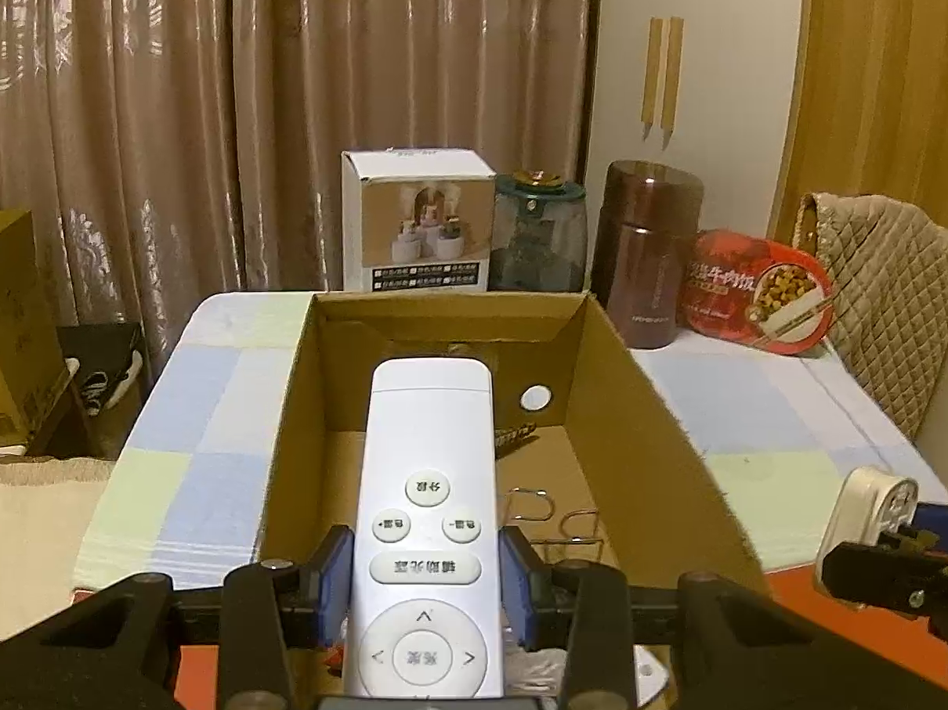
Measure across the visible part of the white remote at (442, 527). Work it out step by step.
Actual size ≈ 3.7 cm
Endpoints: (356, 527), (496, 527)
Size in the image = 496 − 356 = 140 px
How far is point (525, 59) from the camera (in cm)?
130.0
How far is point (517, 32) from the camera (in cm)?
124.2
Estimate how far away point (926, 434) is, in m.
0.847
